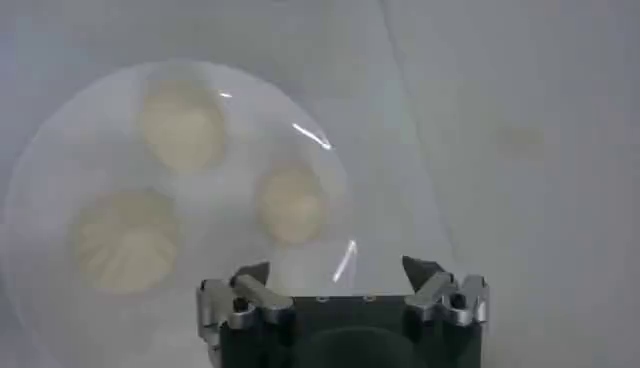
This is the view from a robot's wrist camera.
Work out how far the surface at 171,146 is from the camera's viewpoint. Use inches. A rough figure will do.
Somewhere near 12 inches.
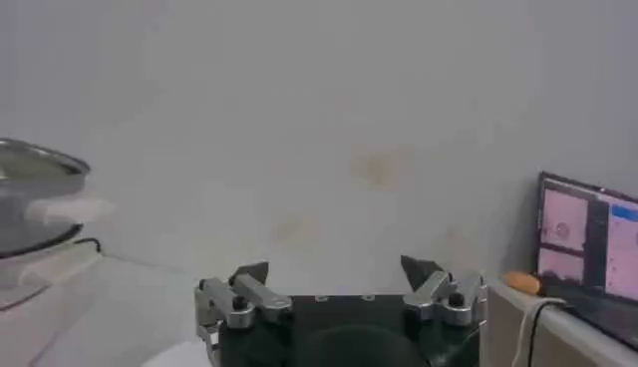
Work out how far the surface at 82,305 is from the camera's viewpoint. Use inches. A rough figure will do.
Somewhere near 19 inches.
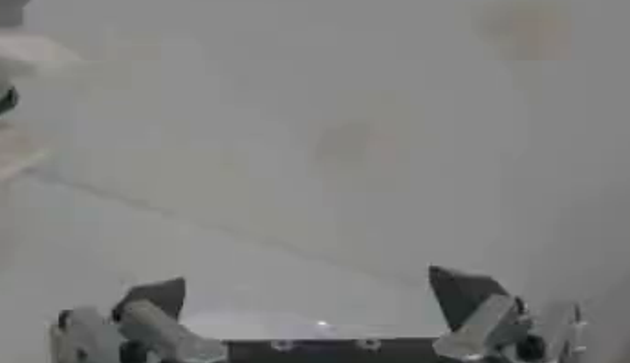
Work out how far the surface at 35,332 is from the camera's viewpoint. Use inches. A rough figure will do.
Somewhere near 16 inches.
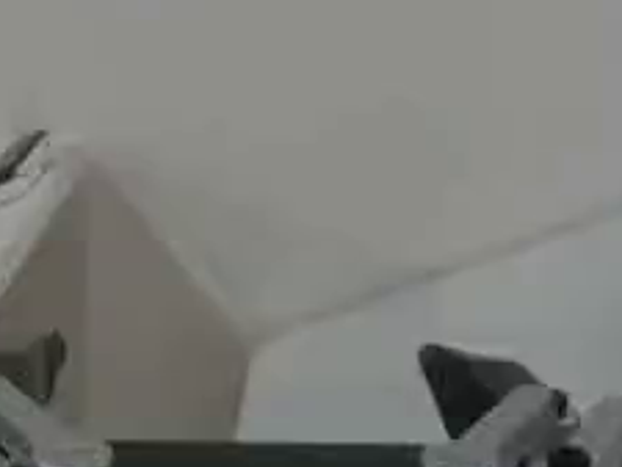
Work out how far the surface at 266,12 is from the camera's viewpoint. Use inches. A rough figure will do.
Somewhere near 25 inches.
